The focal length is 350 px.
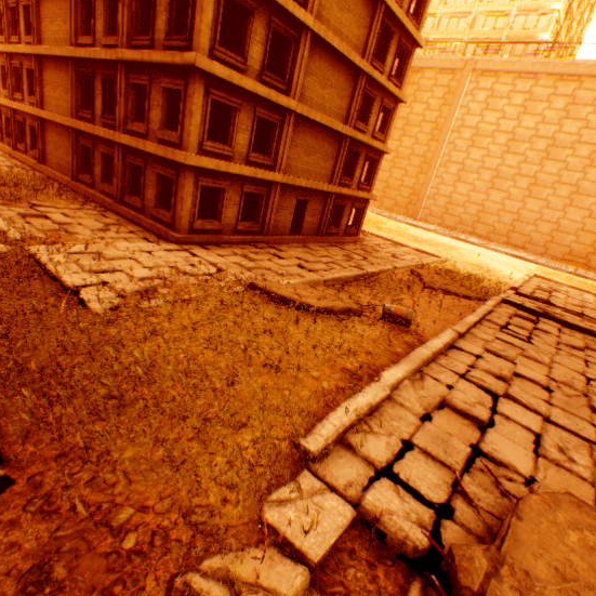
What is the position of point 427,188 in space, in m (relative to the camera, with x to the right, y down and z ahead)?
(16.96, -14.16, 45.81)

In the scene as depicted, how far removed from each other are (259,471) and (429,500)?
2.23m

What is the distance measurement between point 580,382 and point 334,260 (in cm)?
1168

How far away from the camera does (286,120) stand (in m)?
16.2

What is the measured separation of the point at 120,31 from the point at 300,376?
16645 mm

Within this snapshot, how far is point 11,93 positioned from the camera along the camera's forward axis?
23728mm

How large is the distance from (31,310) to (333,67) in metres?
17.0

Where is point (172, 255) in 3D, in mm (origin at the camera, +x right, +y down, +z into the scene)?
(-4520, -1491, 12568)

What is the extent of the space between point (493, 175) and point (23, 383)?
47721mm

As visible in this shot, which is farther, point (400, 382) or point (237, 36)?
point (237, 36)

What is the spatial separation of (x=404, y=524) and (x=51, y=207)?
17601 millimetres

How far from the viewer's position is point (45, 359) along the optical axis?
248 inches

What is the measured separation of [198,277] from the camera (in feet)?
33.9

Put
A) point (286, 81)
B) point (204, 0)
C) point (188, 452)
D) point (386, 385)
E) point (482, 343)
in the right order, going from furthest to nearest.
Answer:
point (286, 81), point (204, 0), point (482, 343), point (386, 385), point (188, 452)

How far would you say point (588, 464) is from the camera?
5759mm

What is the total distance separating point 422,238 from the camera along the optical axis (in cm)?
3253

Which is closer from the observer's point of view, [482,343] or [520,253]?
[482,343]

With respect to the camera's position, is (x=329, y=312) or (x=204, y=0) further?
(x=204, y=0)

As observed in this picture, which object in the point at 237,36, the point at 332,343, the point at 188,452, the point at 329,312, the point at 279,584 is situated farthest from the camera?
the point at 237,36

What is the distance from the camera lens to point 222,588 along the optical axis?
2.78m

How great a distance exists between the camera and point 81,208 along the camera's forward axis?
16.2 metres

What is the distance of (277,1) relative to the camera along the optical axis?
13395mm

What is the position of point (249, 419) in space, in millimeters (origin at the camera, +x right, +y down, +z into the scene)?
(-687, 1719, 4819)
